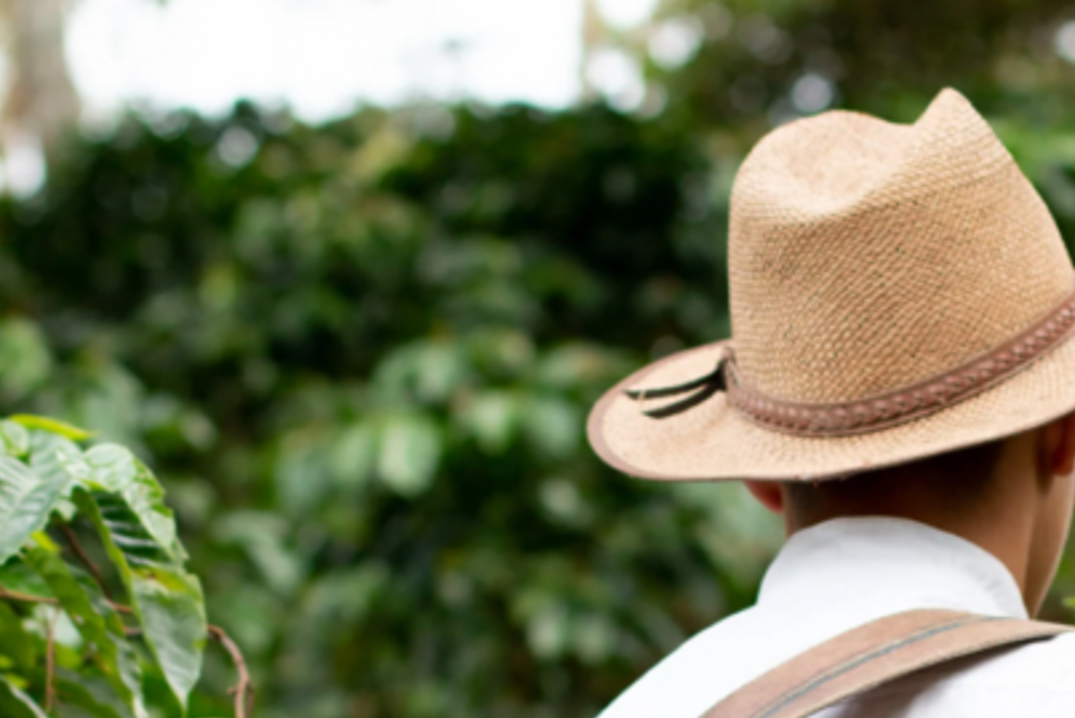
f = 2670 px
Q: the hat crown @ [884, 254] how wide
A: I'd put it at 0.6 ft.
Q: How far are the straw hat @ [892, 313] and the hat crown @ [884, 254] from each other?
A: About 0.1 ft apart.
